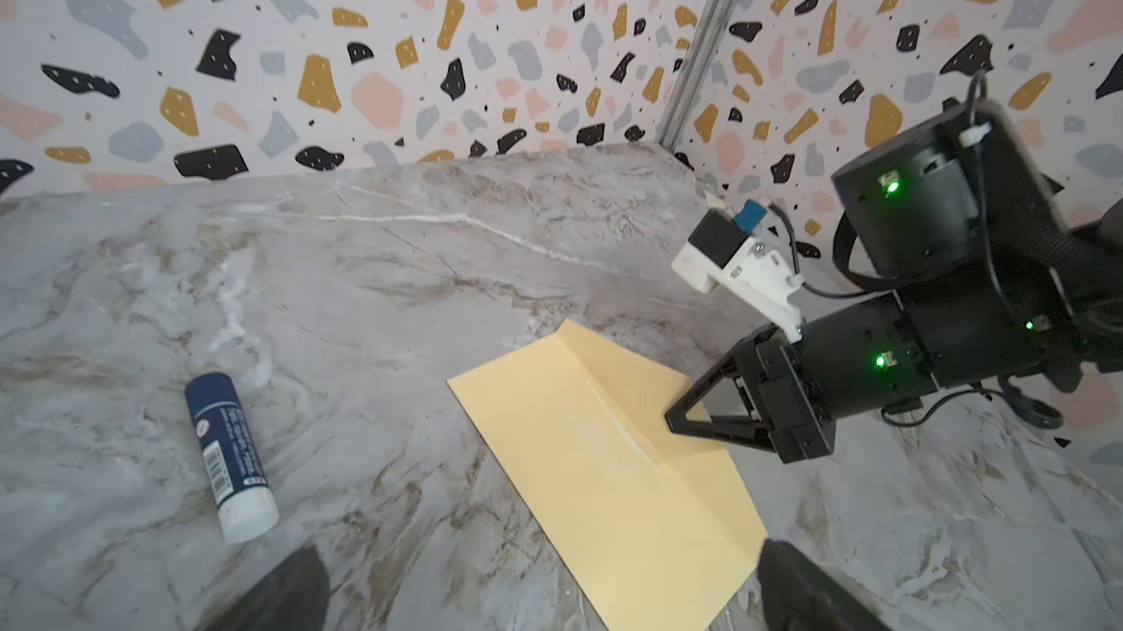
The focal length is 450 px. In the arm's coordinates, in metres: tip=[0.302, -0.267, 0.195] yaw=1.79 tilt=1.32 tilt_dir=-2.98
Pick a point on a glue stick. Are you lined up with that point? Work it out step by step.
Glue stick: pixel (230, 454)
Going straight down, the gripper lands: below the image
Error right in the image ≈ -0.140 m
Error up in the image ≈ 0.105 m
Image right, in the arm's axes = (cos(yaw), sin(yaw)) = (cos(1.79), sin(1.79)) = (-0.217, 0.976)
Image up, in the arm's axes = (-sin(yaw), cos(yaw)) = (-0.976, -0.217)
Move = error right × image right + error up × image up = -0.140 × (-0.217, 0.976) + 0.105 × (-0.976, -0.217) = (-0.072, -0.159) m
New position = tip + move = (0.302, -0.267) + (-0.072, -0.159) = (0.230, -0.426) m
Distance to move = √((-0.072)² + (-0.159)²) = 0.175 m
Lined up (within 0.02 m)? 0.175 ≥ 0.02, so no
